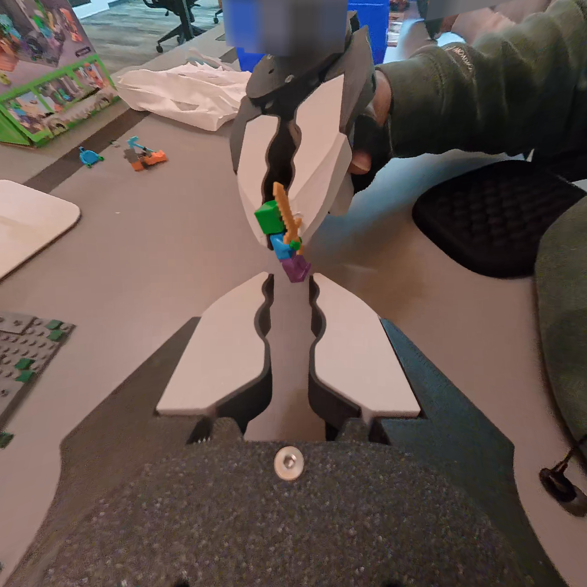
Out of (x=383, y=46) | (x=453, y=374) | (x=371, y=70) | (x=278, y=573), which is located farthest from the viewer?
(x=383, y=46)

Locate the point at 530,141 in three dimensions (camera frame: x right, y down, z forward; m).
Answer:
(0.237, -0.152, 0.247)

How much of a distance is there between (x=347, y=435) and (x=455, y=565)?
2.5 cm

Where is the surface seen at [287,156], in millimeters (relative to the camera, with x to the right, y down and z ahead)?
(-4, -85, 154)

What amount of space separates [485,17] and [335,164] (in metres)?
0.853

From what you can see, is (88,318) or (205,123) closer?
(88,318)

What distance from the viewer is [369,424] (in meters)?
0.063

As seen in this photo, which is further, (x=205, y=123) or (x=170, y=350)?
(x=205, y=123)

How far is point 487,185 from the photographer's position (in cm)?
26.7

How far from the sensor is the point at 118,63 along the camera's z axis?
263.0 cm

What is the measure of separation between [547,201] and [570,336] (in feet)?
0.548

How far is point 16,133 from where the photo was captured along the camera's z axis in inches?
13.41

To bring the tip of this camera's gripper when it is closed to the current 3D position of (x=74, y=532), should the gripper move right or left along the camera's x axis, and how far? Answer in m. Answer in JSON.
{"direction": "left", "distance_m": 0.036}

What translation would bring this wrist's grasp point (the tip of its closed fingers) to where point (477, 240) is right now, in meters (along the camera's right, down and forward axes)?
(0.170, -0.039, 0.082)

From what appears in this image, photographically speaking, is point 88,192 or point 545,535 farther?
point 88,192

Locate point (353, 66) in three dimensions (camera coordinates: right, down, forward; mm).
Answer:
(31, -118, 128)

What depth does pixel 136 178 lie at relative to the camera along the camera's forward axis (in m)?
0.315

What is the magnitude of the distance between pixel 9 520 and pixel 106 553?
0.616 ft

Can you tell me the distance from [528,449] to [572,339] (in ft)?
0.255

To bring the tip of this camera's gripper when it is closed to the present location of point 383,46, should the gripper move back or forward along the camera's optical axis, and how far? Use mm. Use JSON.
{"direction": "forward", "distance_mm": 289}

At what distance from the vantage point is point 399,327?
200 millimetres

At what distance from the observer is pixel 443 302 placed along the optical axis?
0.212 metres

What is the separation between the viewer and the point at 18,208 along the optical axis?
0.279m

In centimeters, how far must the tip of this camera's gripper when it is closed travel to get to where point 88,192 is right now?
31.6

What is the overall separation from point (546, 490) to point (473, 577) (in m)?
0.175

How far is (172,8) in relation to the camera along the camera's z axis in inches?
95.35

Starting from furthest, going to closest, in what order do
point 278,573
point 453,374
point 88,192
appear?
point 88,192 → point 453,374 → point 278,573
